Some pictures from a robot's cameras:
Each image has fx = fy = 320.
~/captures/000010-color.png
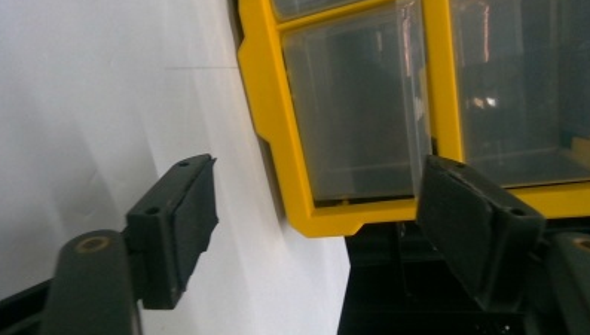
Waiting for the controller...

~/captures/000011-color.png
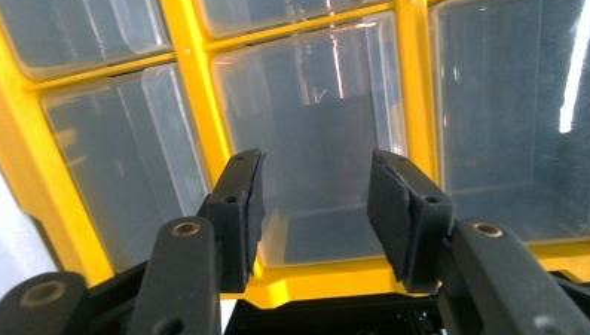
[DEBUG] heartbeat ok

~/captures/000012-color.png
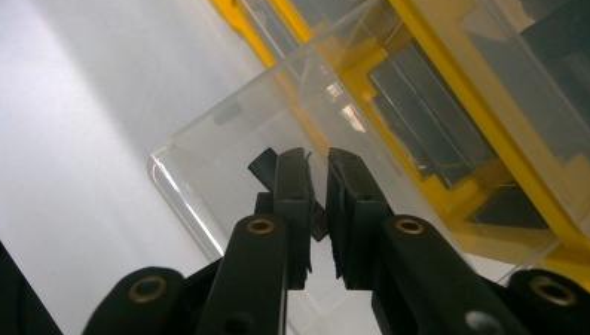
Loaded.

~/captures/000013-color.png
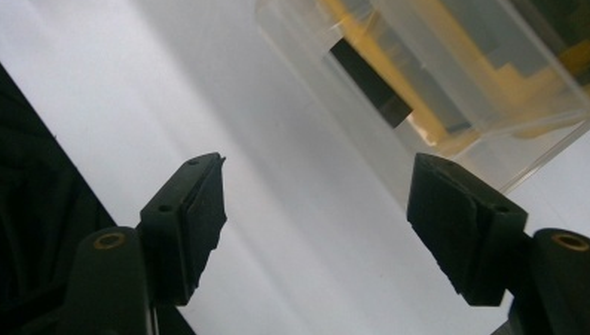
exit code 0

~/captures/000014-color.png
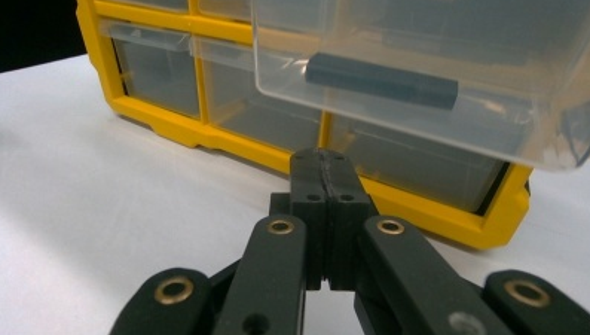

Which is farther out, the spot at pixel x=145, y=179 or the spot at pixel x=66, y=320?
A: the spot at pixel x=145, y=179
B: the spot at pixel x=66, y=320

A

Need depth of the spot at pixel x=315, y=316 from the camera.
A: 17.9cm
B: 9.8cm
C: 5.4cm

A

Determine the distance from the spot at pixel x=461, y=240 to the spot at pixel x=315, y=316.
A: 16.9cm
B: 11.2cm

B

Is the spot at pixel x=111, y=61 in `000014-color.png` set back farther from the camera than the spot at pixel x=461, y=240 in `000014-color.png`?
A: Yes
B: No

A

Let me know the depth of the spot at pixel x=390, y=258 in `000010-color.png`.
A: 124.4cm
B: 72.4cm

A

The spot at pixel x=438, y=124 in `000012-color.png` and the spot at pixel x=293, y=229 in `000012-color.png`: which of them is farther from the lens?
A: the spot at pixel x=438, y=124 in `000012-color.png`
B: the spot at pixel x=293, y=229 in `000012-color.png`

A

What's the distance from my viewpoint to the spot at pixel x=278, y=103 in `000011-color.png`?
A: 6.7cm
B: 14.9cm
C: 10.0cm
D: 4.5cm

B

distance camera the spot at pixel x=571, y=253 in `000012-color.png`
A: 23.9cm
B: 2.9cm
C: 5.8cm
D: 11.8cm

D

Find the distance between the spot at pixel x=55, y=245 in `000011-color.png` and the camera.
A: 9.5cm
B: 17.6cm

B

